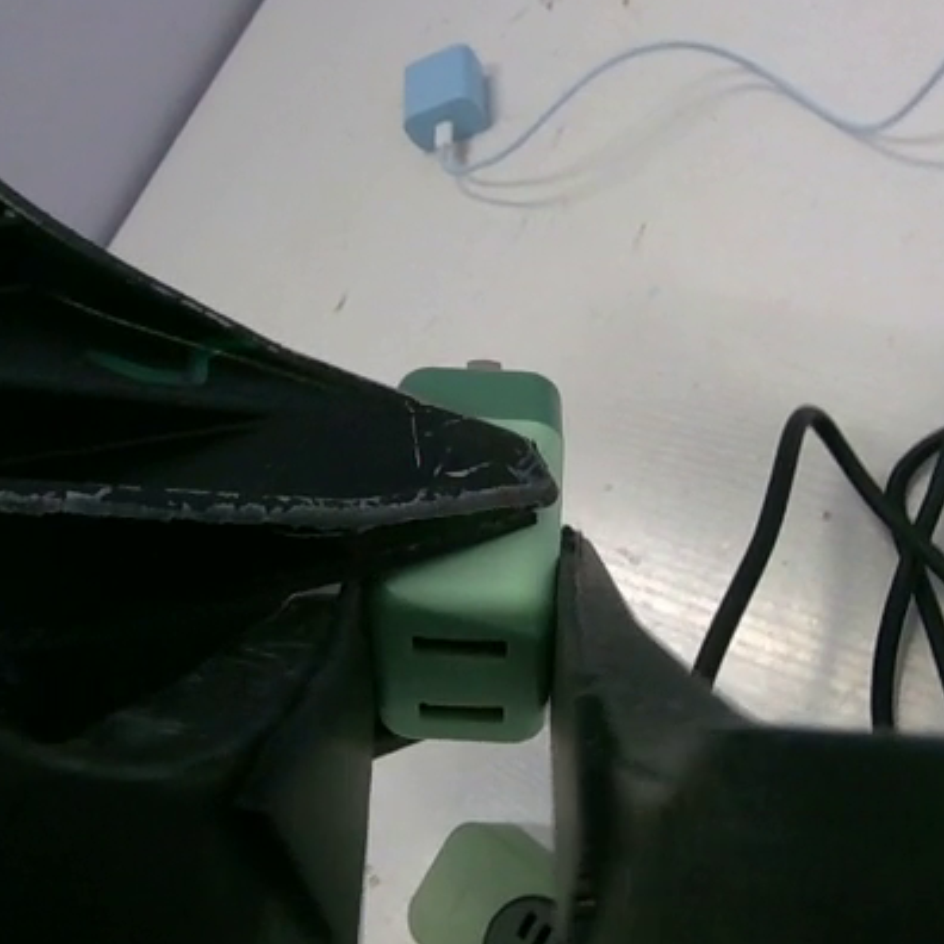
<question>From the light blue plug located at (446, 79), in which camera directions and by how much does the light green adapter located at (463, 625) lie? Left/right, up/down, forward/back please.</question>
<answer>2.4 cm right, then 21.6 cm down, then 37.7 cm back.</answer>
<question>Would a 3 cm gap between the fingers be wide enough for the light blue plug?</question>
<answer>No.</answer>
